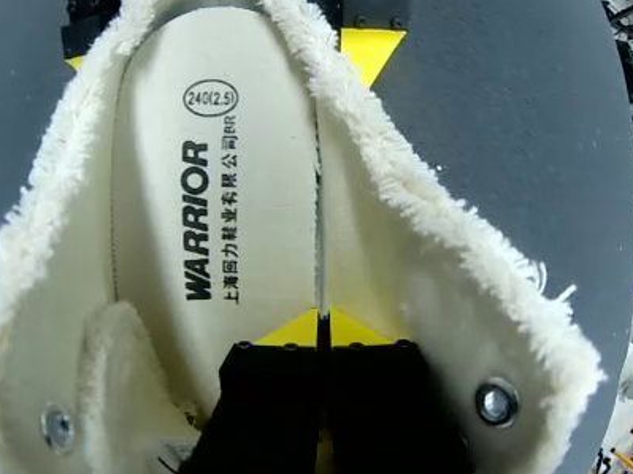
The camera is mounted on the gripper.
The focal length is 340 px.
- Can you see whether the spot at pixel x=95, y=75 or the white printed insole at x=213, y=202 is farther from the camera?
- the white printed insole at x=213, y=202
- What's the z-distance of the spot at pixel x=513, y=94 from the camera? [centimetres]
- 12.4 centimetres
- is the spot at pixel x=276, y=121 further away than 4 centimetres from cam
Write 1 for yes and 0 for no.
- 1
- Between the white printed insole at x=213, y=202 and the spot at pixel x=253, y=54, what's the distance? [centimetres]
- 4.5 centimetres
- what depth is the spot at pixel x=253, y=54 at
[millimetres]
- 85 millimetres
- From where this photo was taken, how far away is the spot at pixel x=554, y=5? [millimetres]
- 119 millimetres
